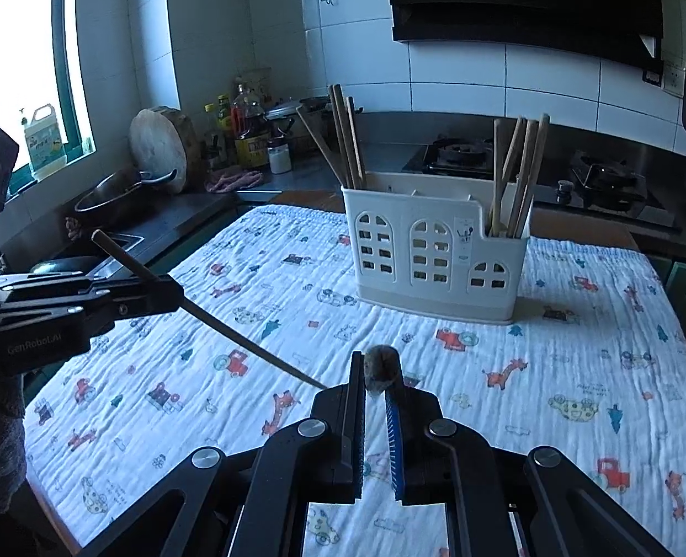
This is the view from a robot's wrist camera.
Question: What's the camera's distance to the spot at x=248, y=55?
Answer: 1142 mm.

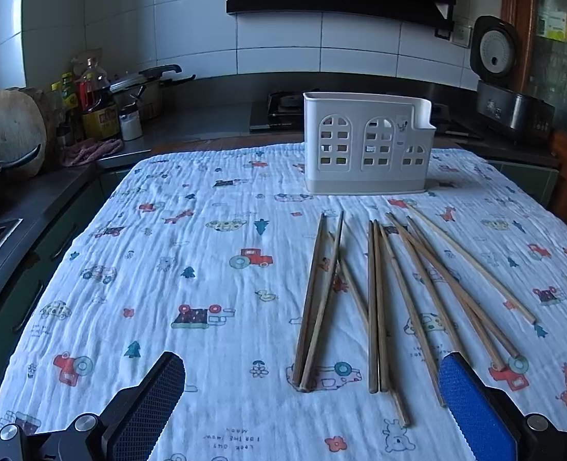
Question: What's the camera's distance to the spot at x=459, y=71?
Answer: 1154 mm.

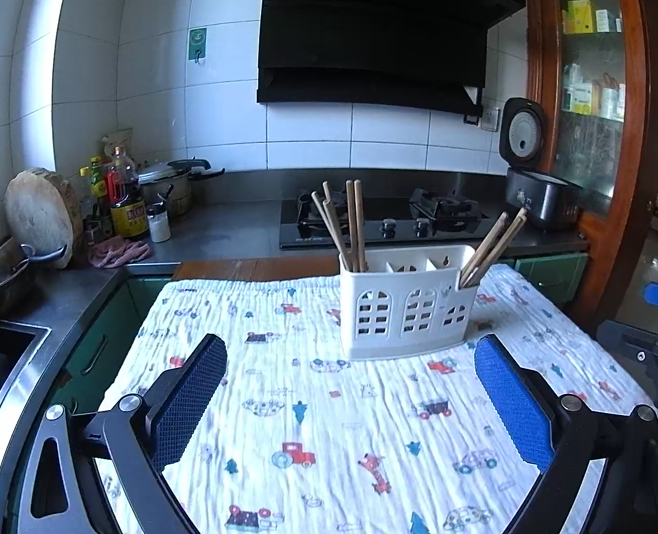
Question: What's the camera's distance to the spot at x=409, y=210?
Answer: 1084 mm.

